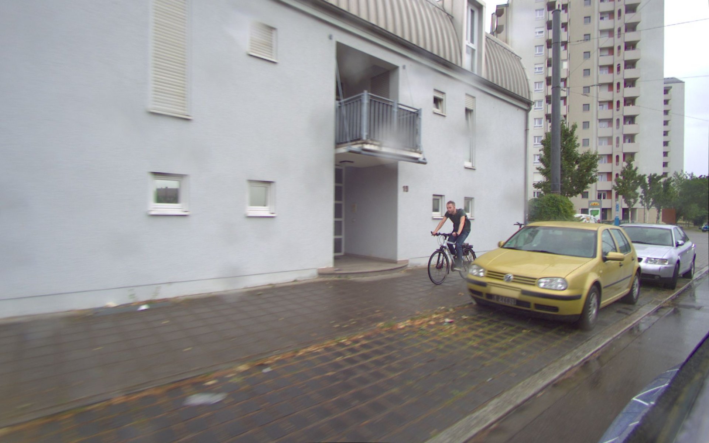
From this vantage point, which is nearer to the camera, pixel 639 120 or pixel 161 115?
pixel 161 115

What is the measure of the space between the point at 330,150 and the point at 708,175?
8634 cm

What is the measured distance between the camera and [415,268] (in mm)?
9336

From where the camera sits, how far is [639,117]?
177 feet

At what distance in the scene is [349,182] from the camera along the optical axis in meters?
11.1

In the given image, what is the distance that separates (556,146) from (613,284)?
14064 millimetres

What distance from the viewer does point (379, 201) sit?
10.1 metres

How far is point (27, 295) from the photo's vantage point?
4.86 metres

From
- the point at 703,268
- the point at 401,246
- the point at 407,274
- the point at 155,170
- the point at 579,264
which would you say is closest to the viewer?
the point at 579,264

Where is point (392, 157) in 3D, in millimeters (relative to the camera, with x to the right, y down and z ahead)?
(979, -1318, 8353)

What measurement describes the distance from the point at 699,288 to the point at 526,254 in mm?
6040

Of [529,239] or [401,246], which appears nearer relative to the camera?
[529,239]

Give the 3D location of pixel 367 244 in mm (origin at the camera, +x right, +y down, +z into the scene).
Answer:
(503, 739, 10508)

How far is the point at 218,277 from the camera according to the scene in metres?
6.53

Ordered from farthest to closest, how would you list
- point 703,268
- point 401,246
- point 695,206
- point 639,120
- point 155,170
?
point 695,206 > point 639,120 > point 703,268 > point 401,246 > point 155,170

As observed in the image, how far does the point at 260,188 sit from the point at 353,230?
4.35 metres

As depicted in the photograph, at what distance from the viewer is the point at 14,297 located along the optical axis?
15.8 ft

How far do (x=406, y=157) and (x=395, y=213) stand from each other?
164 cm

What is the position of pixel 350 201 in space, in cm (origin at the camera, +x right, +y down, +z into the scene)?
(4, -47, 1109)

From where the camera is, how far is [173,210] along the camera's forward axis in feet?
20.1

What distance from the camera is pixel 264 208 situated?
723 centimetres

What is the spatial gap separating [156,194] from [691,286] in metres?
11.6

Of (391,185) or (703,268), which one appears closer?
(391,185)
